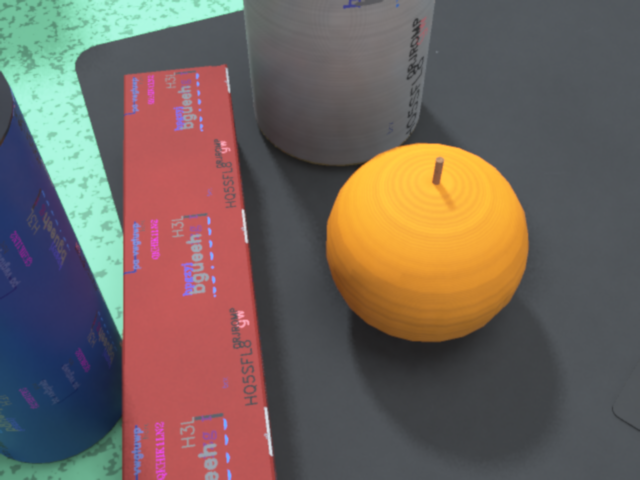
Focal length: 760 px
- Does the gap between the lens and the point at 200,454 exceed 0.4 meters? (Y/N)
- N.
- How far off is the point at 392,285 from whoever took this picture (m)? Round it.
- 0.23 meters.
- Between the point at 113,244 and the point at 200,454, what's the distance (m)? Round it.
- 0.12 meters.
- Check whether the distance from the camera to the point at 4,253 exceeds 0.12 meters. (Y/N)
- Y.
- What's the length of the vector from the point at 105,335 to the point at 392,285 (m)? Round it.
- 0.09 meters.
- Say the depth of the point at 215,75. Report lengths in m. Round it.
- 0.29 meters.
